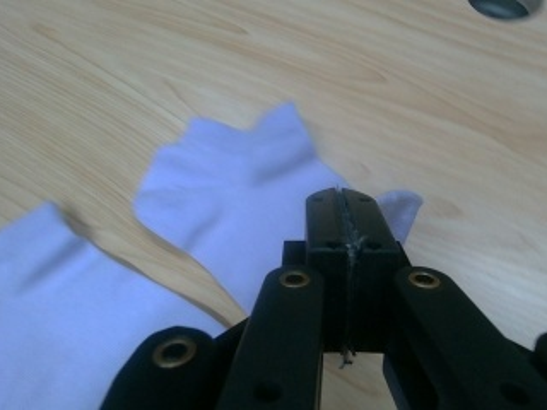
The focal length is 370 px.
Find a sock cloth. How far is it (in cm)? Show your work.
Location: (231, 180)
Edges: (186, 251), (299, 118)
Size in the image = sqrt((299 - 186)^2 + (251 - 118)^2) = 175 px
Real size ≈ 8.7 cm
Distance = focal length * real size / size in the image = 370 * 8.7 / 175 = 18.4 cm
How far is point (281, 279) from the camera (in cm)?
7.2
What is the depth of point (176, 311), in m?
0.17
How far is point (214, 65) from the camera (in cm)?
23.6
